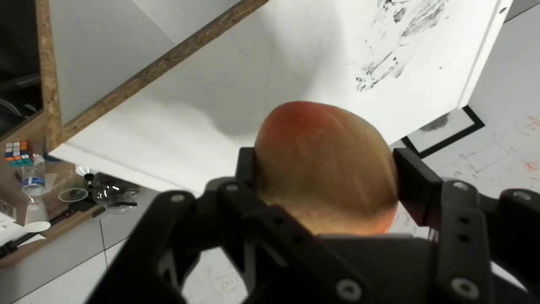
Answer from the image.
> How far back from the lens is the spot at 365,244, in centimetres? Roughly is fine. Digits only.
9
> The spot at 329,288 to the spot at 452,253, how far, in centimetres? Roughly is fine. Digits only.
3
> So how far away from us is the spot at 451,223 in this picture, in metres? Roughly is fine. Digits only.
0.09
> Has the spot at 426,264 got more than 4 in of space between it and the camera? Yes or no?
no
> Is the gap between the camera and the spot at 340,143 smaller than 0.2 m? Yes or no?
yes
